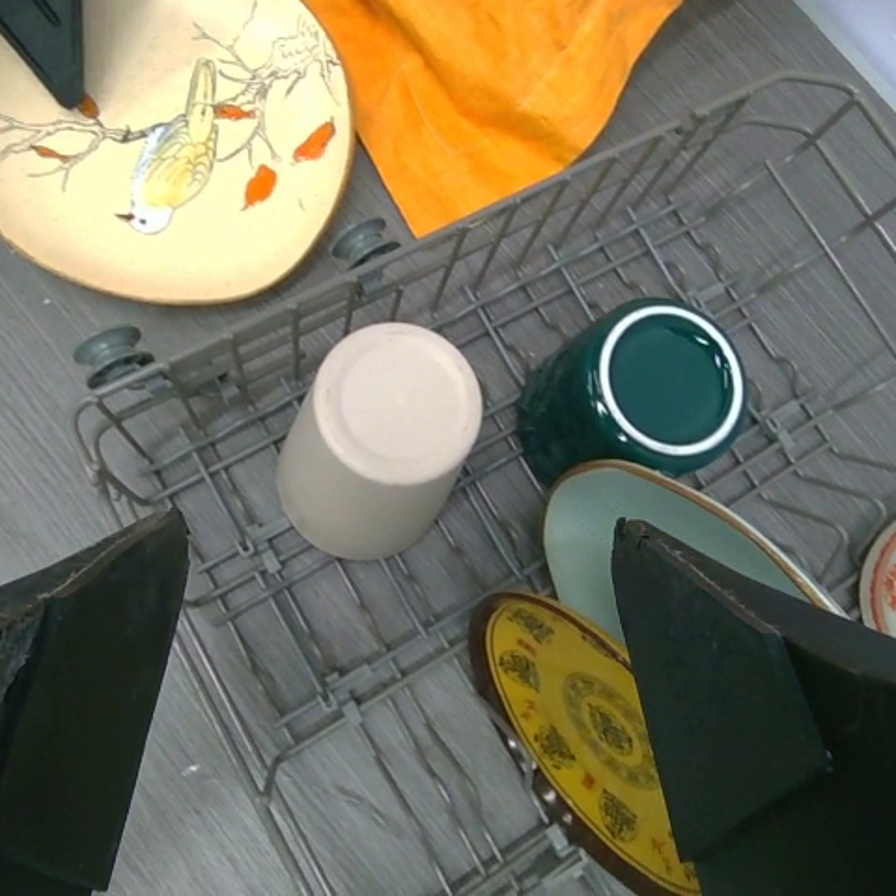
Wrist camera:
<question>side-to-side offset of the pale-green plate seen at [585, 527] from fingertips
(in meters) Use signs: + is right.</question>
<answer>0.080</answer>
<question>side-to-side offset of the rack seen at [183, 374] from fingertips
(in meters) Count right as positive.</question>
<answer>-0.098</answer>
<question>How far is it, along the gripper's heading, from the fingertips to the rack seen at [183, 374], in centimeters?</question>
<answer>15.0</answer>
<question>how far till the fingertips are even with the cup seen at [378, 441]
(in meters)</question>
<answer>0.081</answer>
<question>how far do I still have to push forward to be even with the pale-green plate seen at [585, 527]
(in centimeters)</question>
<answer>9.8</answer>
